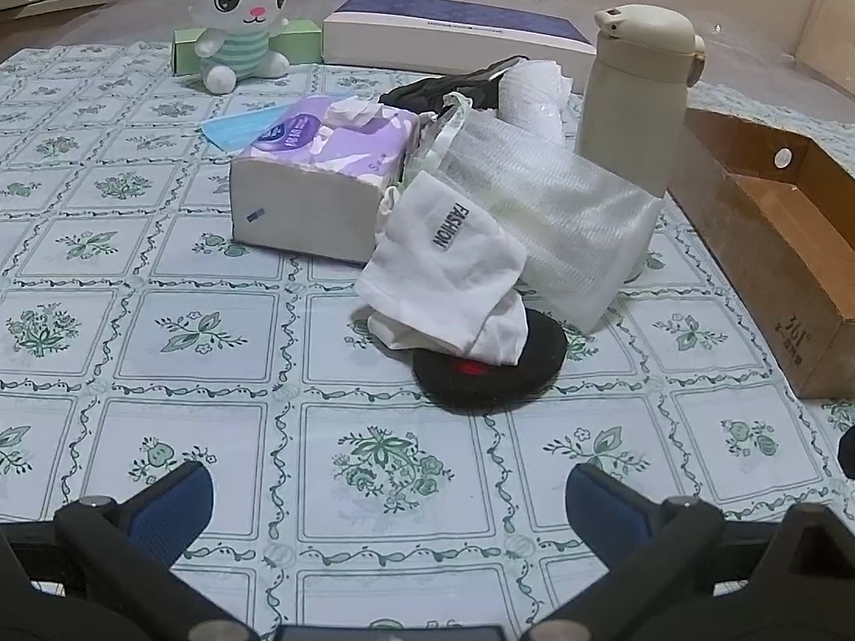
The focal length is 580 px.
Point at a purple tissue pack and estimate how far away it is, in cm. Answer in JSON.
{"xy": [320, 176], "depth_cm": 33.5}
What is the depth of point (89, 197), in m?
0.413
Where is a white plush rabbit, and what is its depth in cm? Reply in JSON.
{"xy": [242, 12], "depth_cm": 55.1}
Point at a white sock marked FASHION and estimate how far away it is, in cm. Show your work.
Location: (445, 274)
Edge pixels: (375, 246), (524, 310)
Size in the image = √((524 − 375)² + (310 − 246)²) = 162 px
Real size ≈ 8.9 cm
Distance from the camera = focal length × real size ÷ size in the image = 580 × 8.9 ÷ 162 = 31.9 cm
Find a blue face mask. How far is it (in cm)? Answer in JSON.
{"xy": [242, 126], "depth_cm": 51.6}
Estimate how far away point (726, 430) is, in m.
0.283
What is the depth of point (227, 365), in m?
0.298
